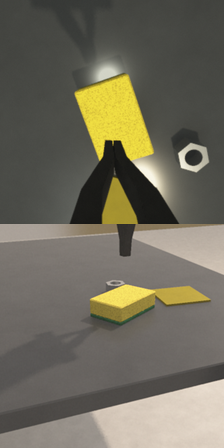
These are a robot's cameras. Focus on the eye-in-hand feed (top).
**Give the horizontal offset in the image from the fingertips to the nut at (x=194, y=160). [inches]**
right 4.9 in

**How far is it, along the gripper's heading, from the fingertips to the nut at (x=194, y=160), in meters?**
roughly 0.095 m

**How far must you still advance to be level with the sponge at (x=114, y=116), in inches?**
roughly 2.9 in

